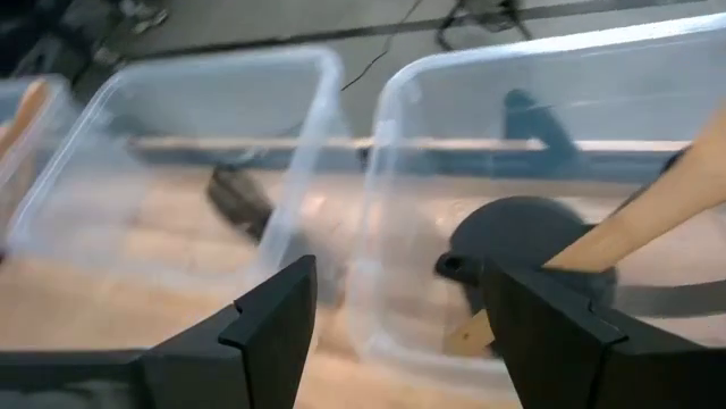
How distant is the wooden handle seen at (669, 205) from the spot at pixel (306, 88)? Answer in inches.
11 inches.
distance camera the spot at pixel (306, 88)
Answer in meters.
0.32 meters.
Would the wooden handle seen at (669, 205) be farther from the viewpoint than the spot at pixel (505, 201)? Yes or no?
No.
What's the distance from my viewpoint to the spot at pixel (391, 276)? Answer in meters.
0.34 meters.
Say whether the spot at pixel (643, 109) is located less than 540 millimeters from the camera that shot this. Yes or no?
Yes.
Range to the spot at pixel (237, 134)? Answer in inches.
17 inches.
